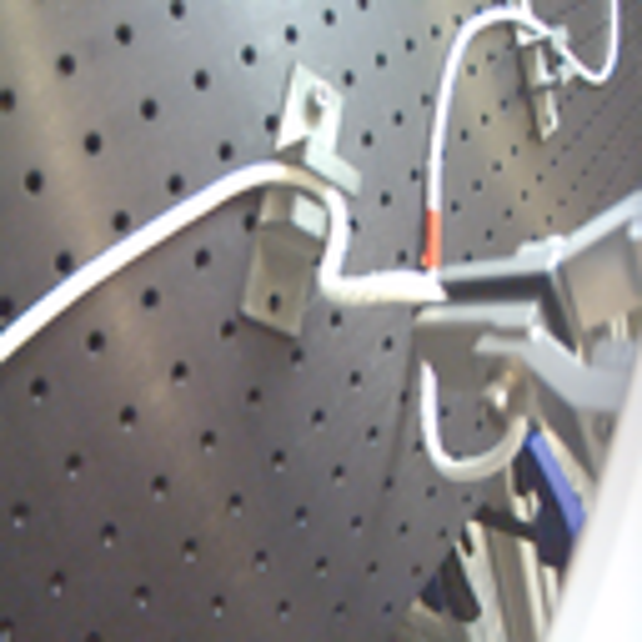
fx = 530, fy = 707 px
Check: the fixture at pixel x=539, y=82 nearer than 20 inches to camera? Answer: yes
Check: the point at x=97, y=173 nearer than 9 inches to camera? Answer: yes
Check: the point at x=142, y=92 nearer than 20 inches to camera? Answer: yes
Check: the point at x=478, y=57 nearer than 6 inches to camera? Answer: no
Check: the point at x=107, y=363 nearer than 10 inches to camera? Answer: yes
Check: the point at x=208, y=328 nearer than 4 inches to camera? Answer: no
